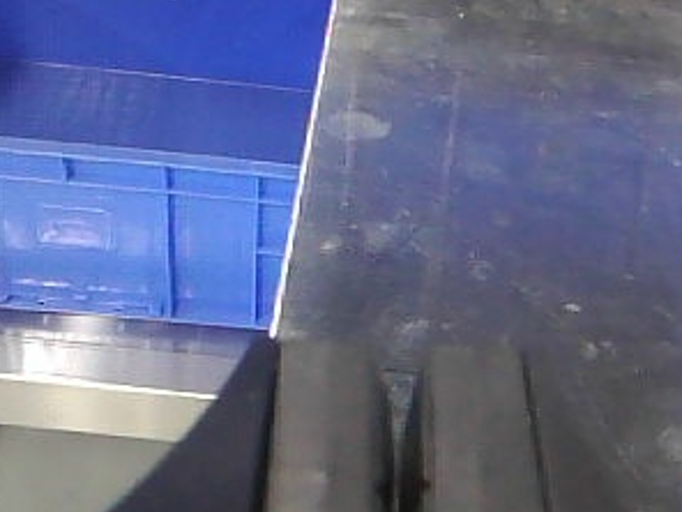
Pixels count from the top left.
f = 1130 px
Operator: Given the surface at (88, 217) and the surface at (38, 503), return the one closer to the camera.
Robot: The surface at (88, 217).
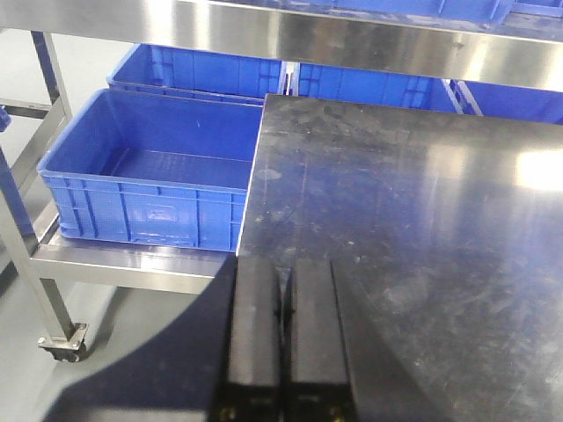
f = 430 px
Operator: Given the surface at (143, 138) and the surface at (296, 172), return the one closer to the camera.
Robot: The surface at (296, 172).
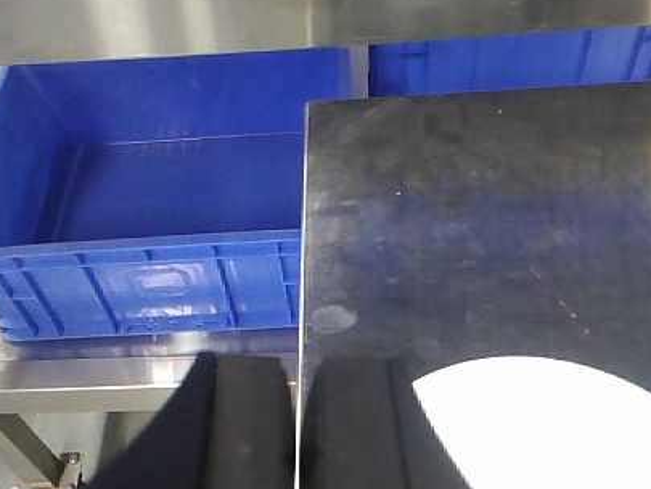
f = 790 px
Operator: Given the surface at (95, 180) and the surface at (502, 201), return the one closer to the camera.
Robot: The surface at (502, 201).
